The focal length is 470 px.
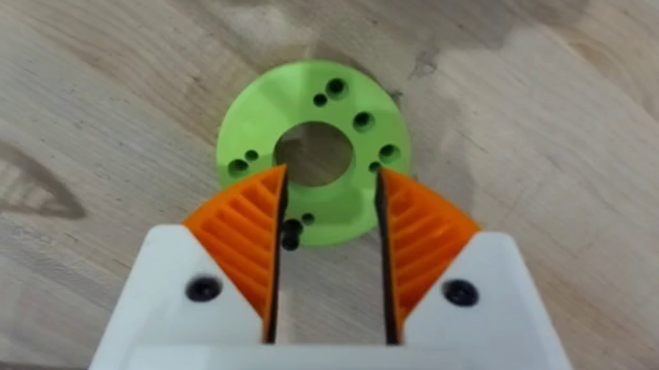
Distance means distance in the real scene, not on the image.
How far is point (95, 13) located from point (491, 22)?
190mm

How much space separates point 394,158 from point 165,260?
0.131 meters

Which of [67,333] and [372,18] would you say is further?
[67,333]

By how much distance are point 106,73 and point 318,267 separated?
0.151m

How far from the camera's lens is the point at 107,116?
23.3 centimetres

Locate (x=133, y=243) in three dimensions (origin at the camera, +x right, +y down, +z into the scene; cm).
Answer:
(-10.7, 3.2, 25.8)

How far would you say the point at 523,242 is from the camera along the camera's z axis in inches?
10.73

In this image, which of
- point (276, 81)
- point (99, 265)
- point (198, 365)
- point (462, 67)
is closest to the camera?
point (198, 365)

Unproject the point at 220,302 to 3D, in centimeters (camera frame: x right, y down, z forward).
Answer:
(-2.8, 3.0, 12.0)

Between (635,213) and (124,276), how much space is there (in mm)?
292

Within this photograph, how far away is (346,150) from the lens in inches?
9.53

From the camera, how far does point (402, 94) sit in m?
0.240

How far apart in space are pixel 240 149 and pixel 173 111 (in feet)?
0.138

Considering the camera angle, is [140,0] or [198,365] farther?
[140,0]

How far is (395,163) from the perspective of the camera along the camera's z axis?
0.760 ft

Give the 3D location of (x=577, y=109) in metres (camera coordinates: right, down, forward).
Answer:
(0.131, -0.040, 0.250)

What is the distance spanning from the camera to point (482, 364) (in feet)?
0.350

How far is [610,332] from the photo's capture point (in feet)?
0.973

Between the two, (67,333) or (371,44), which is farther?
(67,333)

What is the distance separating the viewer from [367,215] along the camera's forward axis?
23.9 centimetres

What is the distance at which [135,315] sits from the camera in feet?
0.380

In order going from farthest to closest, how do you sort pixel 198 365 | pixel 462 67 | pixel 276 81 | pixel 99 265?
pixel 99 265
pixel 462 67
pixel 276 81
pixel 198 365
